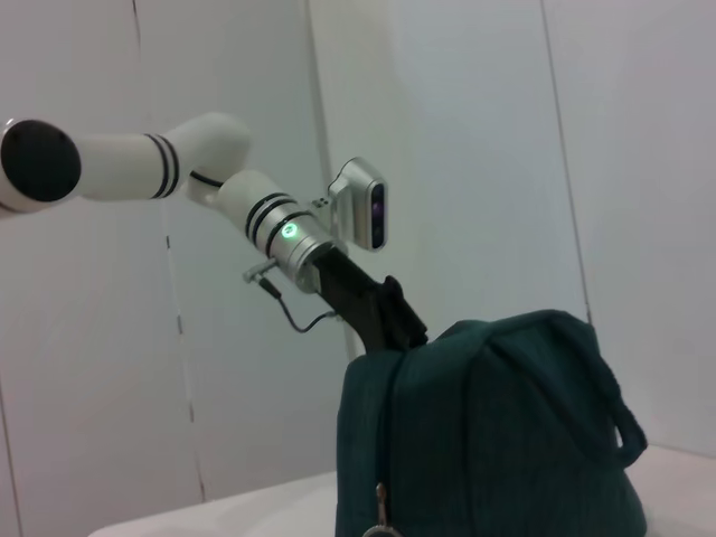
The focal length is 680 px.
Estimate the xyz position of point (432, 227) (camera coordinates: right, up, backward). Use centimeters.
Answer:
(10.0, 6.4, -101.5)

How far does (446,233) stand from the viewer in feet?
3.22

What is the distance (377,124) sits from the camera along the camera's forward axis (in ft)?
3.74

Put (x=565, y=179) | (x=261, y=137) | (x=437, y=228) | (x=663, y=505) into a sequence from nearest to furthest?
1. (x=663, y=505)
2. (x=565, y=179)
3. (x=437, y=228)
4. (x=261, y=137)

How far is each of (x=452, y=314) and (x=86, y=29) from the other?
2.850 ft

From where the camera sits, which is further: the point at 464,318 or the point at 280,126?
the point at 280,126

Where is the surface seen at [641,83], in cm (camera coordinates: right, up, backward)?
(25.5, 17.3, -63.3)

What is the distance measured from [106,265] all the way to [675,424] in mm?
1034

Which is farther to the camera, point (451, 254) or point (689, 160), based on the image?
point (451, 254)

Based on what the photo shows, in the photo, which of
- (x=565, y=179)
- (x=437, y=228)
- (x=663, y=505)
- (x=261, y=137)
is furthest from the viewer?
(x=261, y=137)

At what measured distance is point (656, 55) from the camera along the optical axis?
2.011 feet

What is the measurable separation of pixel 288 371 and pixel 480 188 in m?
0.66

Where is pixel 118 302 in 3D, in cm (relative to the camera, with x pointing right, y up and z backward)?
(-47.7, -6.2, -131.2)

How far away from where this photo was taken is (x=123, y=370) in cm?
131.7

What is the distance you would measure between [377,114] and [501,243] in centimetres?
38.6

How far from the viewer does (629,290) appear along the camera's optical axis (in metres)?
0.69

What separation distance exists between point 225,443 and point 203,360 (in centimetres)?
17.2

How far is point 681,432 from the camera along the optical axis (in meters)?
0.66

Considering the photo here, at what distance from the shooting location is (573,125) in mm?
721

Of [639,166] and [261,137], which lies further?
[261,137]

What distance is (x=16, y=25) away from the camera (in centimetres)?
124.1

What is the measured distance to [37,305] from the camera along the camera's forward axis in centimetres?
128.2

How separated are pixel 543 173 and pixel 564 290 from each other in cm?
13.5
